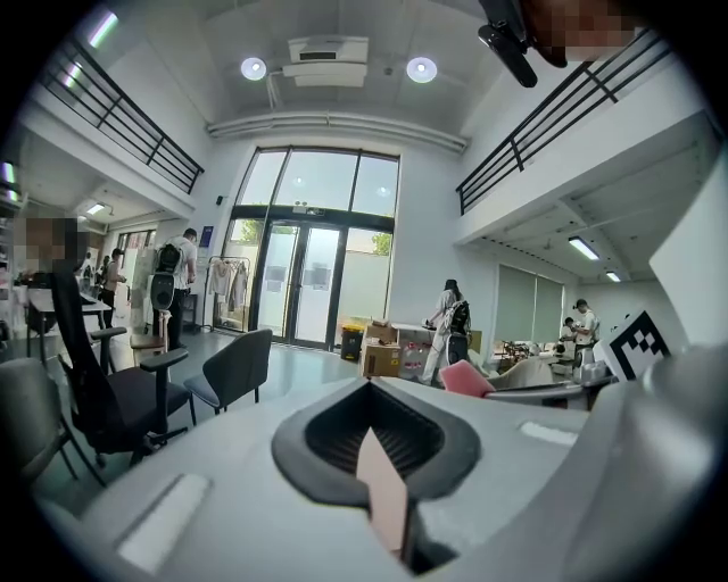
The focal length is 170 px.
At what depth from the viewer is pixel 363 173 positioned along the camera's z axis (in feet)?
10.41

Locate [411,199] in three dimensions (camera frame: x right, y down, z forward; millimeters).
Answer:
(854, -1793, 2970)

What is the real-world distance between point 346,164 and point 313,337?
360.2 cm

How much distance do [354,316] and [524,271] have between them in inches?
159.29

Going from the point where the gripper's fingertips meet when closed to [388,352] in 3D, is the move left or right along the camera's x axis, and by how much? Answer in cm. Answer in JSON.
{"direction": "right", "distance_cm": 27.8}

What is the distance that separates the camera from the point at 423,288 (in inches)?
115.34

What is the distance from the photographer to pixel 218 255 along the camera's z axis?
2.77 meters

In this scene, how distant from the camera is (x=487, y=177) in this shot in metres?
2.19

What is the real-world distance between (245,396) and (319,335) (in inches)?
68.76

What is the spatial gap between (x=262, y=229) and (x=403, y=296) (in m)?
2.99

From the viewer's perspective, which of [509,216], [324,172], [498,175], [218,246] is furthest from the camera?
[324,172]

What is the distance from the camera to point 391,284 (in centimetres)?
290.5

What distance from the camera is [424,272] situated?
2.94 metres

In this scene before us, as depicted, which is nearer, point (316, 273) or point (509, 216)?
point (509, 216)

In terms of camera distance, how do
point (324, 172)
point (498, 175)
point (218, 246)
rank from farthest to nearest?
point (324, 172), point (218, 246), point (498, 175)

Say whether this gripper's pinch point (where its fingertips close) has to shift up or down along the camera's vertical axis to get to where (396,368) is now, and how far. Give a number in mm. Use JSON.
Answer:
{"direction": "down", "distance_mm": 920}

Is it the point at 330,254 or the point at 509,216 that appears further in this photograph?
the point at 330,254

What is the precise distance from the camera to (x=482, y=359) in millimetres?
2812

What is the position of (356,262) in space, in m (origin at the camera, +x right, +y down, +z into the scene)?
(-0.172, -0.585, 3.111)

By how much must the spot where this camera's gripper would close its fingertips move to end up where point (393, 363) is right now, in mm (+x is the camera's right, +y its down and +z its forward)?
(338, 840, 2004)

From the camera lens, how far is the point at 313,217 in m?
3.03

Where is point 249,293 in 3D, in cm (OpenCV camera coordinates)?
(-216.3, -0.2, 285.4)

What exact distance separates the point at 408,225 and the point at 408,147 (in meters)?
1.94

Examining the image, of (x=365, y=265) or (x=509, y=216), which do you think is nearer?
(x=509, y=216)

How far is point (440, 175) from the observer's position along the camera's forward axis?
9.913ft

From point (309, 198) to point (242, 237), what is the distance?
61.87 inches

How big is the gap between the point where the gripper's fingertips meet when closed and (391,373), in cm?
224.8
